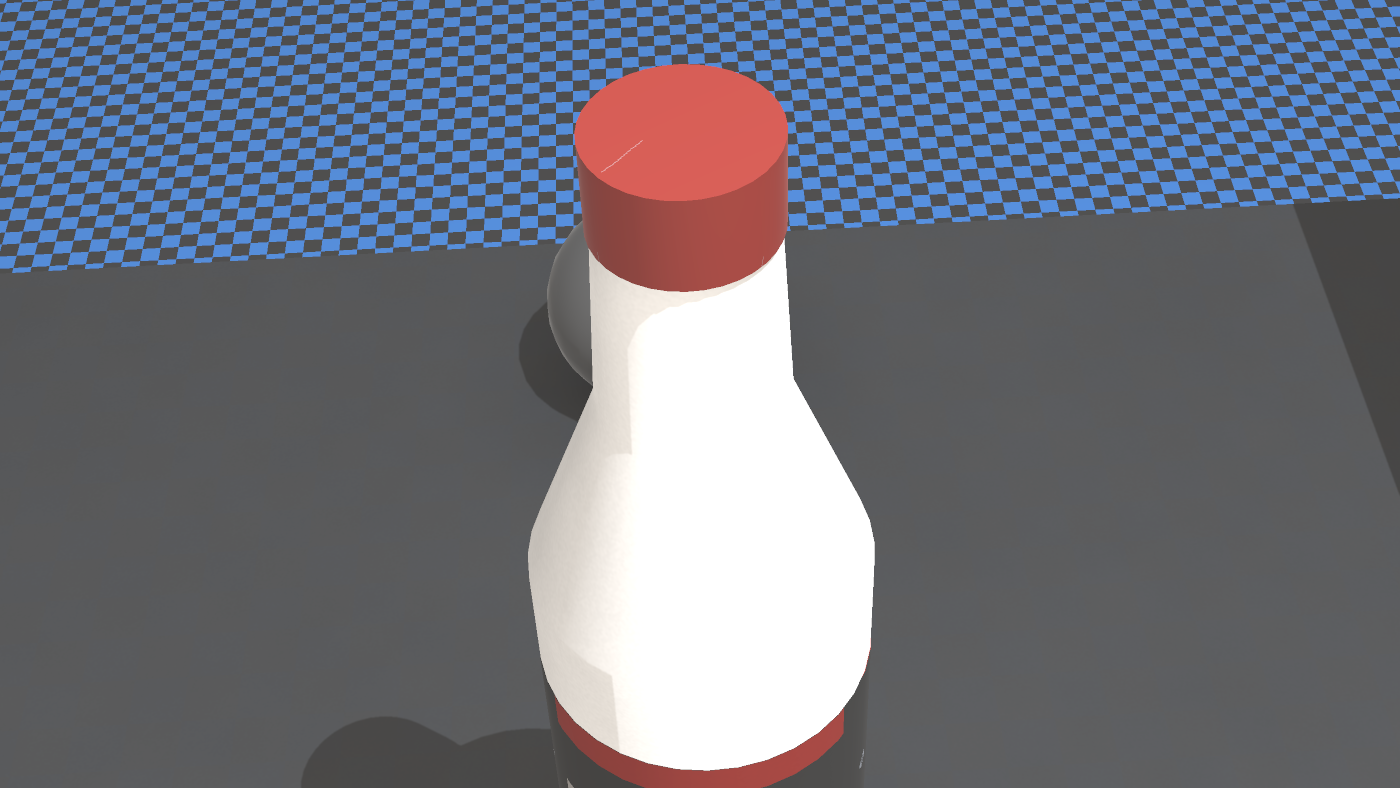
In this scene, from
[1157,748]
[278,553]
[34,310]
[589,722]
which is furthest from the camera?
[34,310]

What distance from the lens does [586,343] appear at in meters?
0.539

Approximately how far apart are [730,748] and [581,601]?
0.037 metres

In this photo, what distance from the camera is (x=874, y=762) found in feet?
1.603

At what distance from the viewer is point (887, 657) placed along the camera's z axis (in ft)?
1.671

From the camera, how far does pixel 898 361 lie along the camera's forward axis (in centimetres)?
57.9

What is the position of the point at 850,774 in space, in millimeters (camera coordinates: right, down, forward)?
(28, 70, 382)

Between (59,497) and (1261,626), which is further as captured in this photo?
(59,497)

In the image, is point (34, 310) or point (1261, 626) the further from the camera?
point (34, 310)

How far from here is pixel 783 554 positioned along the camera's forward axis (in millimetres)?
330

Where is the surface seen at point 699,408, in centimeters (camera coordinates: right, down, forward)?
(0.0, 0.2, 30.9)

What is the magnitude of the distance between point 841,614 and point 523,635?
0.618 ft

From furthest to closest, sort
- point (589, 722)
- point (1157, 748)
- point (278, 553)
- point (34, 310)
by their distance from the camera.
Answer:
1. point (34, 310)
2. point (278, 553)
3. point (1157, 748)
4. point (589, 722)

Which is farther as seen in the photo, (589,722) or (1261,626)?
(1261,626)

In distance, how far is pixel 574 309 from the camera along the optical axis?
538 mm

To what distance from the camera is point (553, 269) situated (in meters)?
0.550

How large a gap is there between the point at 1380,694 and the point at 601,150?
0.967 ft

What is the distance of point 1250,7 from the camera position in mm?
1905

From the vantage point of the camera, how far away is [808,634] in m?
0.338

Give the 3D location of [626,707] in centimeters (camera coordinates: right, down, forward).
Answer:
(-1.2, 5.2, 34.5)

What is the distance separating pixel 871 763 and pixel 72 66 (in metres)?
1.587

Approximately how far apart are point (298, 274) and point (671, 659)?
0.309 m

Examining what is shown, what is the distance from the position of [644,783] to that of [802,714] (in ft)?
0.104
